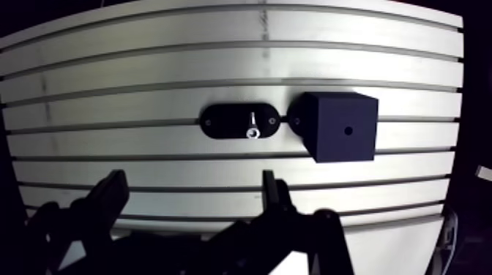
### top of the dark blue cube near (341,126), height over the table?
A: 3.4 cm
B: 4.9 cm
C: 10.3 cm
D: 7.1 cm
D: 7.1 cm

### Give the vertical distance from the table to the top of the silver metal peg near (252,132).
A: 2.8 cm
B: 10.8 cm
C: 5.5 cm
C: 5.5 cm

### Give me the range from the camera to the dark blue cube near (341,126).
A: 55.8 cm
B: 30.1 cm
B: 30.1 cm

